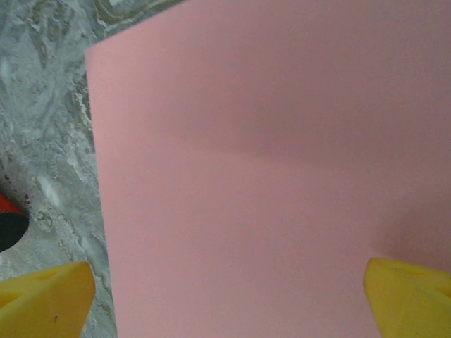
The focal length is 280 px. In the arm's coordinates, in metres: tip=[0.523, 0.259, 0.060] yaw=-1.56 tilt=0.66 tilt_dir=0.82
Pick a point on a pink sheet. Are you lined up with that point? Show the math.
Pink sheet: pixel (273, 134)
Spot straight below the gripper: (267, 246)
Gap right in the picture: about 0.005 m
Gap up in the picture: about 0.050 m
Picture right, in the arm's axes = (cos(yaw), sin(yaw)) = (cos(-1.56), sin(-1.56)) = (0.011, -1.000)
Picture up, in the arm's axes = (-sin(yaw), cos(yaw)) = (1.000, 0.011)
Move = gap right * picture right + gap up * picture up = 0.005 * (0.011, -1.000) + 0.050 * (1.000, 0.011) = (0.050, -0.004) m
Goal = tip + move = (0.523, 0.259) + (0.050, -0.004) = (0.573, 0.255) m
Distance to move = sqrt(0.050^2 + (-0.004)^2) = 0.050 m
Lined up (within 0.02 m)? 0.050 >= 0.02, so no
